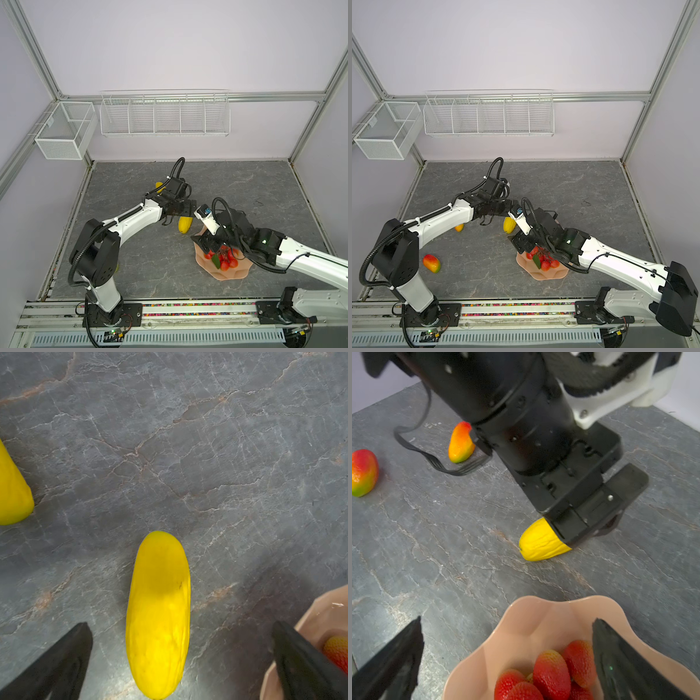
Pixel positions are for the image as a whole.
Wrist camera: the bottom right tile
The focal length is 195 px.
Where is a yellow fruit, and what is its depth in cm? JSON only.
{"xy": [542, 542], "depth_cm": 26.5}
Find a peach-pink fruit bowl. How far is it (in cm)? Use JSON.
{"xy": [529, 623], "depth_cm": 22.4}
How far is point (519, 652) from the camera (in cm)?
22.7
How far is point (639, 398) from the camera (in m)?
0.138
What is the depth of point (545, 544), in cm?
26.5
